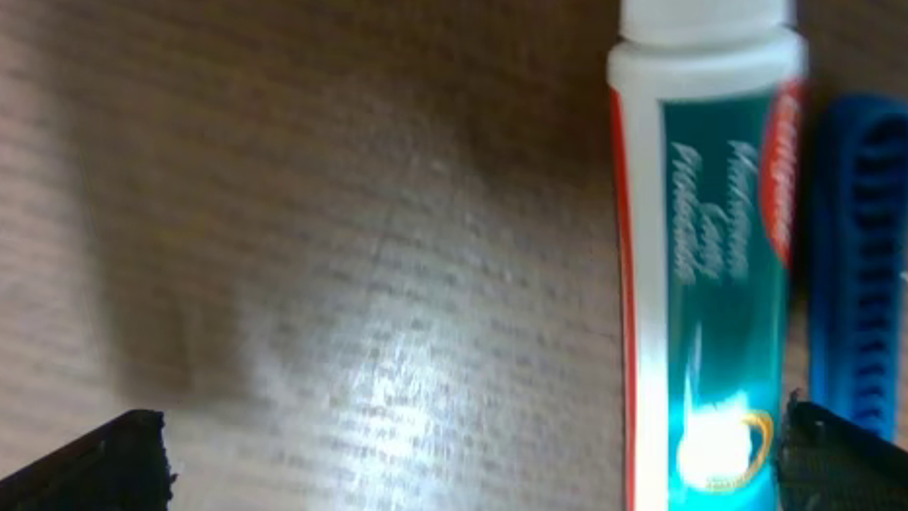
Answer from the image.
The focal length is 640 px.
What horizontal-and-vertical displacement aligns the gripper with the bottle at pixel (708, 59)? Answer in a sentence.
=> To point right at the bottle, I need to shift 2.8 cm right and 5.8 cm up.
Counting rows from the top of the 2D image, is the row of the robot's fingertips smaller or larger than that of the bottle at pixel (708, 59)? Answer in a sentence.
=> The row number is larger for the robot's fingertips.
